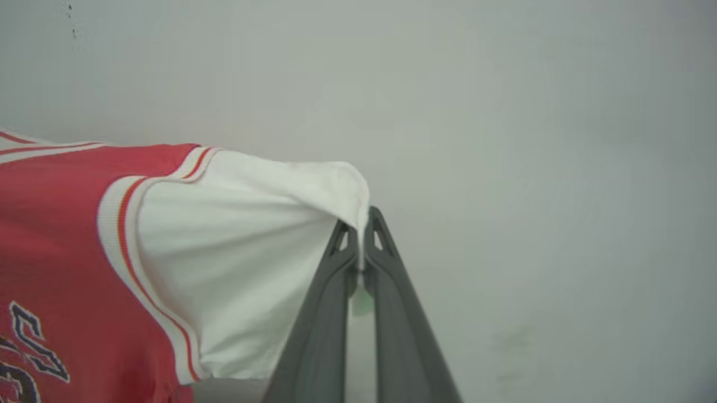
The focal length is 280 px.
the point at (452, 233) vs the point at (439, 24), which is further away That would be the point at (452, 233).
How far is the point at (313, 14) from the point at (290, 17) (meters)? Close to 0.023m.
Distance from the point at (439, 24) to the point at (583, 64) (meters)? About 0.156m.
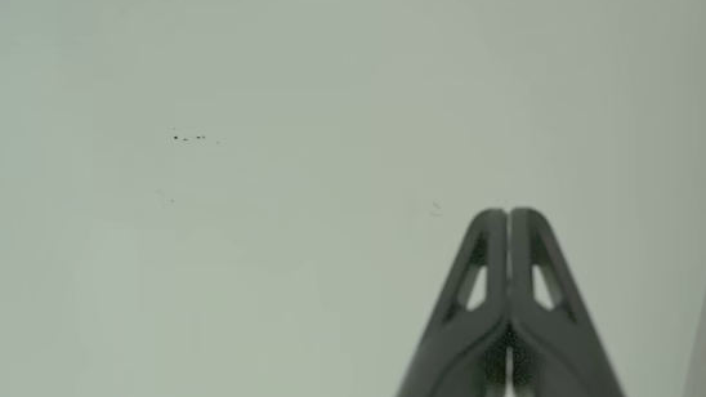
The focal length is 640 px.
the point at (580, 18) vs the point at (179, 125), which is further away That would be the point at (179, 125).
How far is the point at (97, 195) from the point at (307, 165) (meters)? Close to 0.222m.
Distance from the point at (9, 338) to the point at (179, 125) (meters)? About 0.388m.
